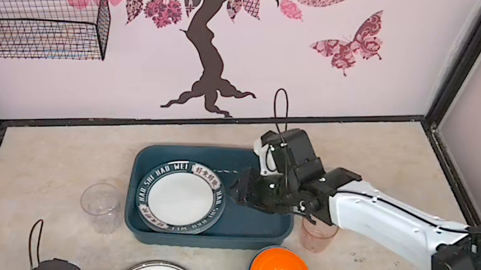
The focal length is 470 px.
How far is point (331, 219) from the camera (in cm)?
66.8
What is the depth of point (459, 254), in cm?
49.0
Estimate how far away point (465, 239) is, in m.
0.52
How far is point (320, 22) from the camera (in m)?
1.07
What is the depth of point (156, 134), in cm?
121.8
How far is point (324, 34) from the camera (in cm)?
109.8
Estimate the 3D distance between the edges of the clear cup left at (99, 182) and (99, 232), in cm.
11.2
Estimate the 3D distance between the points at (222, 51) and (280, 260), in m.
0.54
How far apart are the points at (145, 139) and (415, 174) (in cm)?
67.1
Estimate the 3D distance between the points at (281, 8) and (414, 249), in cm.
67.5
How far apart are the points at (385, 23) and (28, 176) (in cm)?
92.7
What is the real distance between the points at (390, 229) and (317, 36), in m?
0.65
